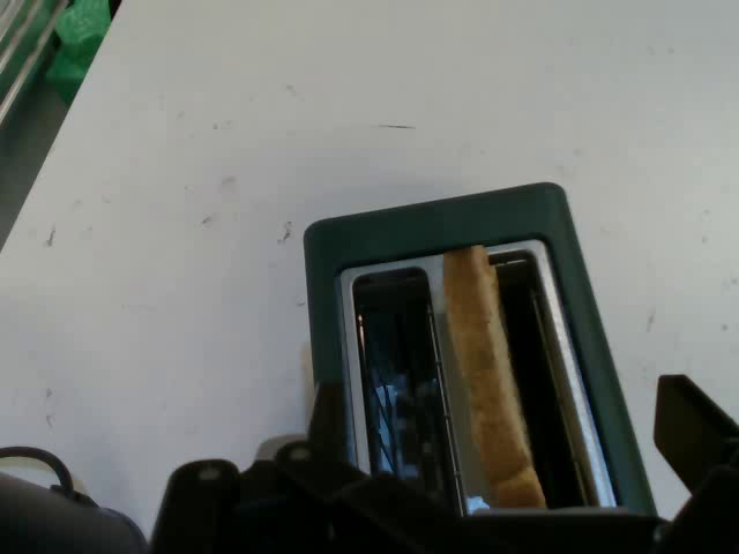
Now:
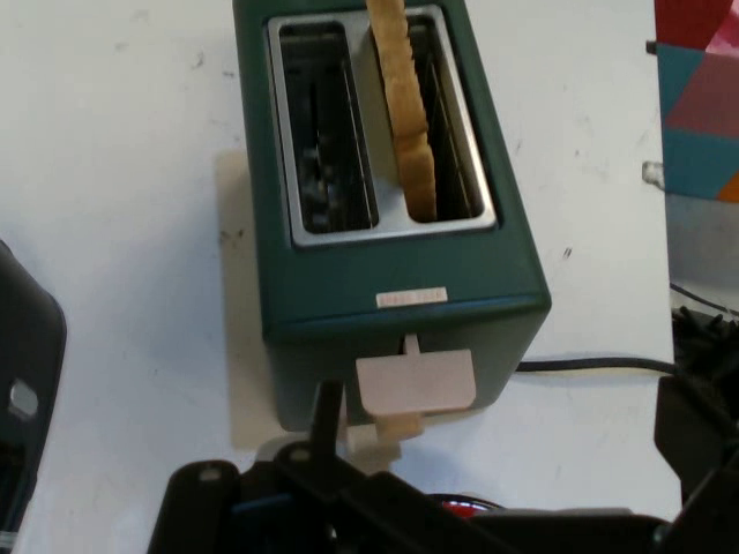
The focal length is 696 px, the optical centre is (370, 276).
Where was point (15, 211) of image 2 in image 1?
[103, 420]
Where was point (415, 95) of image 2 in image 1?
[510, 434]
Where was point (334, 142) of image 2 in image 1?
[425, 368]
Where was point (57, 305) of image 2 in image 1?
[141, 536]
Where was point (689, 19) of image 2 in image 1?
out of view
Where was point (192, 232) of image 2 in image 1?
[279, 441]
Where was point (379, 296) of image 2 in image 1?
out of view
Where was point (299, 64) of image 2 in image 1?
[378, 304]
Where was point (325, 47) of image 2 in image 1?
[406, 288]
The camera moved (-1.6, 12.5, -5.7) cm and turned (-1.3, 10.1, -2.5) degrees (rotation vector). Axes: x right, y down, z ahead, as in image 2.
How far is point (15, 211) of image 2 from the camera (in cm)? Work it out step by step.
In image 1: (103, 420)
Lens distortion: small
Without the rotation = (103, 420) rotated by (1.3, -10.1, 2.5) degrees = (-54, 400)
Shift in y = 400 - 211 = 189 px
Pixels from centre = 400 - 276 = 124 px
Depth = (focal length * move down - pixels from centre * move ahead) / shift = (696 * 12.5 - 124 * (-5.7)) / 189 = (8700 - (-706.8)) / 189 = 9406.8 / 189 = 49.8 cm
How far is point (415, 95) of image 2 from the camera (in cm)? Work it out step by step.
In image 1: (510, 434)
Lens distortion: small
Without the rotation = (510, 434) rotated by (1.3, -10.1, 2.5) degrees = (379, 418)
Shift in y = 418 - 95 = 323 px
Pixels from centre = 418 - 276 = 142 px
Depth = (focal length * move down - pixels from centre * move ahead) / shift = (696 * 12.5 - 142 * (-5.7)) / 323 = (8700 - (-809.4)) / 323 = 9509.4 / 323 = 29.4 cm
